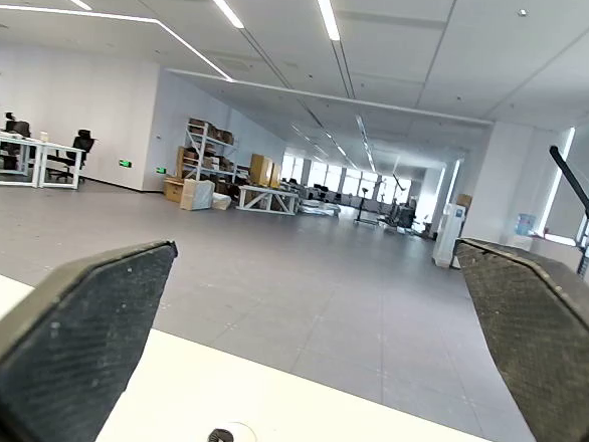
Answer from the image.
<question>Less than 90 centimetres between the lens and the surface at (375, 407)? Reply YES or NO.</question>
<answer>YES</answer>
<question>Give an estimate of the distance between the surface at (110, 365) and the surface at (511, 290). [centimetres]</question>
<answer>9.7</answer>
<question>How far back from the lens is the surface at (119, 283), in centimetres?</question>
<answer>7.4</answer>
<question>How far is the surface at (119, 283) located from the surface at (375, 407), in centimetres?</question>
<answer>40.5</answer>
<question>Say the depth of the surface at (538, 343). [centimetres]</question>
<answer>6.2</answer>
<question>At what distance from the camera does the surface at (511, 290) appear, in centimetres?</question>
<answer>7.1</answer>
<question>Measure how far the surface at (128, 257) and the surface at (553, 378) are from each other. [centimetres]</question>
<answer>9.9</answer>
